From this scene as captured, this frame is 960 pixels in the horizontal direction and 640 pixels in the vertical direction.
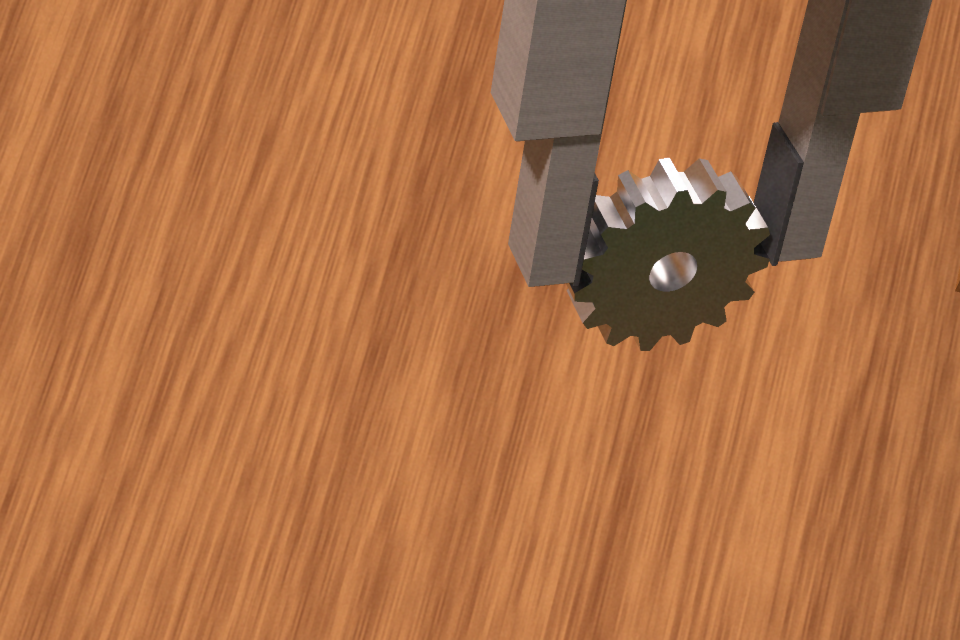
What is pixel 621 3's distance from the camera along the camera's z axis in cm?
58.5

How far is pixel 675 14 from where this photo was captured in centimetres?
210.0

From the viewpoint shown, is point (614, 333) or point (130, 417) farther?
point (130, 417)

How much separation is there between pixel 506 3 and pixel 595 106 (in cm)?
3.4

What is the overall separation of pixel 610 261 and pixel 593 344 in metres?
1.339

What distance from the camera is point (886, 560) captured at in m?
1.912

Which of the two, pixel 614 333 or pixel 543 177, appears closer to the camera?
pixel 543 177

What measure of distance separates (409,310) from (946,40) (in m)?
0.527

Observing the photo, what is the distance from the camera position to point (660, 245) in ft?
2.121

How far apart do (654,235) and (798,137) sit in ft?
0.151

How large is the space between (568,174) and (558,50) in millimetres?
41

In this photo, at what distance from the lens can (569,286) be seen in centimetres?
65.3

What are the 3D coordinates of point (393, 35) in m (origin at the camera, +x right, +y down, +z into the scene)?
(-0.075, -0.246, 2.092)

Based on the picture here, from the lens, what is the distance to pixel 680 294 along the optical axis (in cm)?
66.1

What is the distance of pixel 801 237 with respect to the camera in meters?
0.657

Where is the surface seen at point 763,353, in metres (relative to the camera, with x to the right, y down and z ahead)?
(0.232, 0.027, 1.979)

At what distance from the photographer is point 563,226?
629 millimetres

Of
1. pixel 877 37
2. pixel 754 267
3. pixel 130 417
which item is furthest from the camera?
pixel 130 417

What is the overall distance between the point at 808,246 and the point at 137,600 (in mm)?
1311

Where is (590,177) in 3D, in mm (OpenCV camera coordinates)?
(28, -37, 620)

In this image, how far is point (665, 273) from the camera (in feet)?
2.180

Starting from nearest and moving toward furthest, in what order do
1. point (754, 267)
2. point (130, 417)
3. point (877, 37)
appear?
1. point (877, 37)
2. point (754, 267)
3. point (130, 417)

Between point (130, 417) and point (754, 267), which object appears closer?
point (754, 267)
